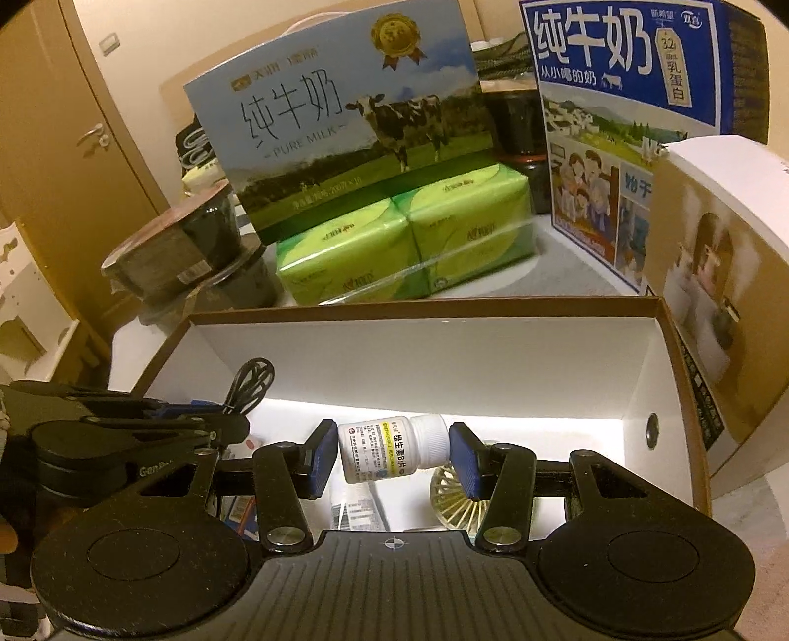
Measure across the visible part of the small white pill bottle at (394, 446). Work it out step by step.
Real size ≈ 2.2 cm
Edges: (390, 417), (398, 476)
Size in pixels = √((398 − 390)² + (476 − 417)²) = 60 px
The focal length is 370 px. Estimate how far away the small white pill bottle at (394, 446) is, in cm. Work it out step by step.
Distance = focal length × real size ÷ size in pixels = 370 × 2.2 ÷ 60 = 13.6 cm
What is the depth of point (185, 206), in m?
0.378
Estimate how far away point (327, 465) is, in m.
0.109
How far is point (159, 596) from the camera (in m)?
0.036
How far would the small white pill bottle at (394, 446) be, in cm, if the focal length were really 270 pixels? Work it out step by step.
Distance = focal length × real size ÷ size in pixels = 270 × 2.2 ÷ 60 = 9.9 cm
